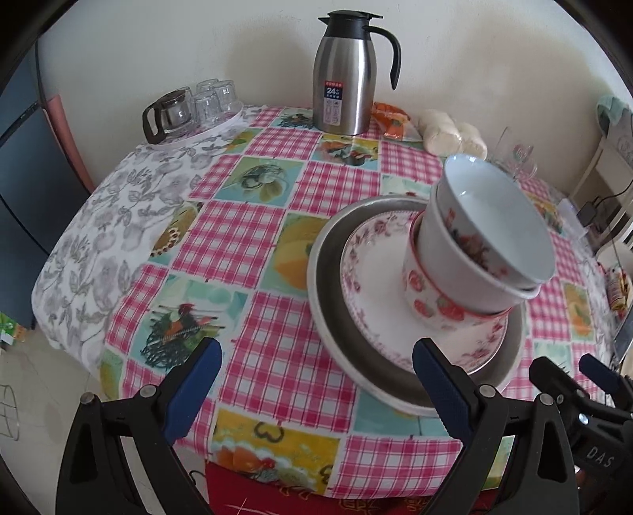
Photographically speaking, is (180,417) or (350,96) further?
(350,96)

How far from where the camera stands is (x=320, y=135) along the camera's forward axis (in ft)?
1.439

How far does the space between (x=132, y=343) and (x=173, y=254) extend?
128mm

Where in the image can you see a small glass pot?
(186, 111)

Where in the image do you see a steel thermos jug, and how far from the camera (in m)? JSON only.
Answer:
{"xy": [348, 75], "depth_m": 0.335}

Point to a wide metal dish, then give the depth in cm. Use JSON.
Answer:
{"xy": [328, 301], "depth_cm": 18.6}

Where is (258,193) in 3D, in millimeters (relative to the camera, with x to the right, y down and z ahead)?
(-86, -118, 341)

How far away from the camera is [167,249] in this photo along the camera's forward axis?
11.23 inches

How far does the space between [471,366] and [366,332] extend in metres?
0.099

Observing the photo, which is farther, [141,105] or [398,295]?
[141,105]

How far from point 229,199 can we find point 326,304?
24.1 cm

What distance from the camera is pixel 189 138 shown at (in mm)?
430

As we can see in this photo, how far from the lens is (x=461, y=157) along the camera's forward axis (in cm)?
14.7

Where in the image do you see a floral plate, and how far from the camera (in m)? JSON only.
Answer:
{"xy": [368, 277], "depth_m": 0.228}

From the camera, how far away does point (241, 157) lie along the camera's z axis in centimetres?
39.1

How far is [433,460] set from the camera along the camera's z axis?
16.2 centimetres

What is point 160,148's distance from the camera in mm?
431

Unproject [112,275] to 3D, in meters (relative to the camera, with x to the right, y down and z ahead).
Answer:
(-0.296, 0.004, 0.263)

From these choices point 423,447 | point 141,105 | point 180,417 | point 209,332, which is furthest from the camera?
point 141,105

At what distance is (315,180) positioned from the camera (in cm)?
35.8

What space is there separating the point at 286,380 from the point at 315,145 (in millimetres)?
394
